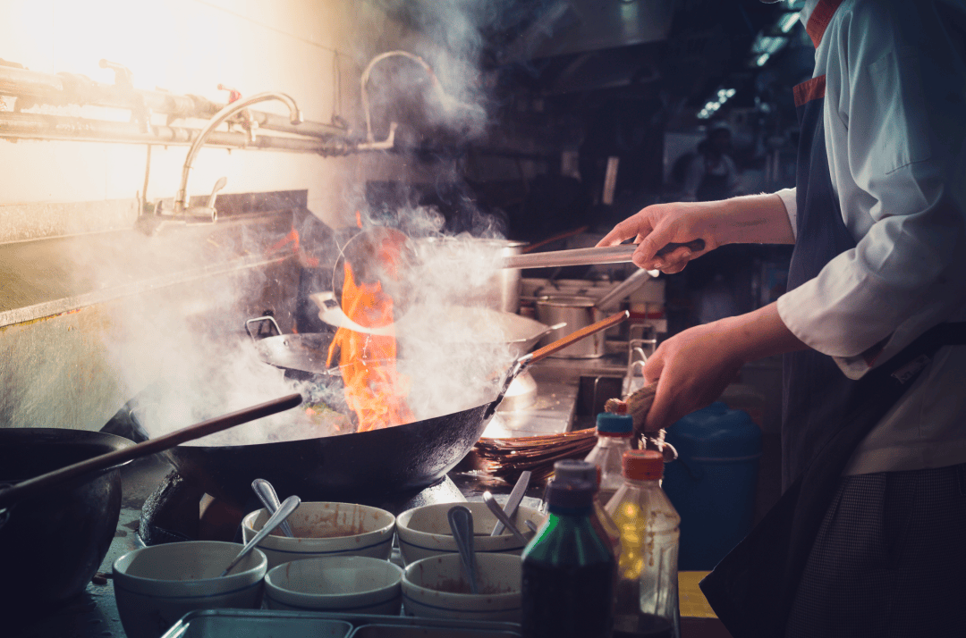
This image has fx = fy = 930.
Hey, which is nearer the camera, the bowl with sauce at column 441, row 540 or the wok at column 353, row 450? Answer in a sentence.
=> Between the bowl with sauce at column 441, row 540 and the wok at column 353, row 450, the one closer to the camera is the bowl with sauce.
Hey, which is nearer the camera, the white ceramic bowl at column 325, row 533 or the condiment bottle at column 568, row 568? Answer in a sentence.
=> Between the white ceramic bowl at column 325, row 533 and the condiment bottle at column 568, row 568, the one closer to the camera is the condiment bottle.
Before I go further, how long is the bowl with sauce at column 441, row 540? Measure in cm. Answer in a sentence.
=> In real life, the bowl with sauce at column 441, row 540 is about 11.9 cm long.
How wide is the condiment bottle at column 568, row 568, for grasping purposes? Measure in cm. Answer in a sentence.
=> The condiment bottle at column 568, row 568 is roughly 5.9 cm across.
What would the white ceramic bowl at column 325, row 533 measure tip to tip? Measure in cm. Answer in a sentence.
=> In real life, the white ceramic bowl at column 325, row 533 is about 13.1 cm long.
